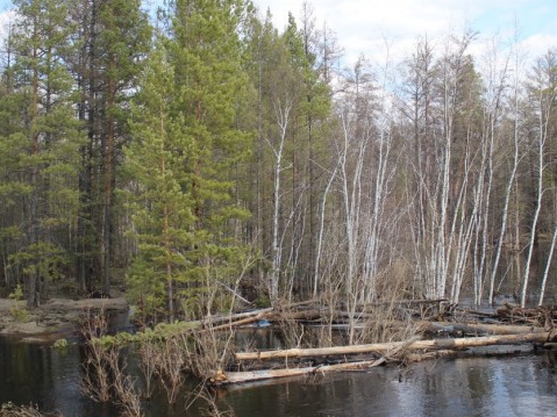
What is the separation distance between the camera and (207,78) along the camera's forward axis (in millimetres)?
18322

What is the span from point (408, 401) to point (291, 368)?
118 inches

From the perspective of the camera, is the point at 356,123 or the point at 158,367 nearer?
the point at 158,367

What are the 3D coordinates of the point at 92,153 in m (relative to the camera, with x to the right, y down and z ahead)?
(-9.07, -2.67, 27.75)

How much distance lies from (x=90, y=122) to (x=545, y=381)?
73.7 feet

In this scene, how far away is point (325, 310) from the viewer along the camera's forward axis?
58.9ft

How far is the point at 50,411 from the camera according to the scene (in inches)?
431

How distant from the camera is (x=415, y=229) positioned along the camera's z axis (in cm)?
2775

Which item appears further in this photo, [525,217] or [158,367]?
[525,217]

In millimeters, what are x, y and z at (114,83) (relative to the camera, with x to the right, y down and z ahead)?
(-7157, -5486, 24803)

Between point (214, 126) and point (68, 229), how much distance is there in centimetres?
1661

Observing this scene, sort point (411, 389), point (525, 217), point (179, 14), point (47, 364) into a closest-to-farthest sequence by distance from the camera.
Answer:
point (411, 389) → point (47, 364) → point (179, 14) → point (525, 217)

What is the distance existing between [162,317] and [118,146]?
1036cm

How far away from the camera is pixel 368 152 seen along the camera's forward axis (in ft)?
96.1

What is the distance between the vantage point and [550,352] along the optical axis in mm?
15537

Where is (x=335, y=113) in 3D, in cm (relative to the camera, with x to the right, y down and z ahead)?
(309, -518, 3074)

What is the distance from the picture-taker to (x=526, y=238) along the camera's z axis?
38910mm

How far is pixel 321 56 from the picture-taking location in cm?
2836

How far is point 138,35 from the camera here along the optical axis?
81.9 ft

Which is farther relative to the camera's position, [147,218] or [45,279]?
[45,279]

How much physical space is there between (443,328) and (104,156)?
17694 millimetres

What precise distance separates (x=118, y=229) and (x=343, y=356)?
25.3 metres

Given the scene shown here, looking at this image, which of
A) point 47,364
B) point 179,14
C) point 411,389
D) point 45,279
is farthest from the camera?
point 45,279
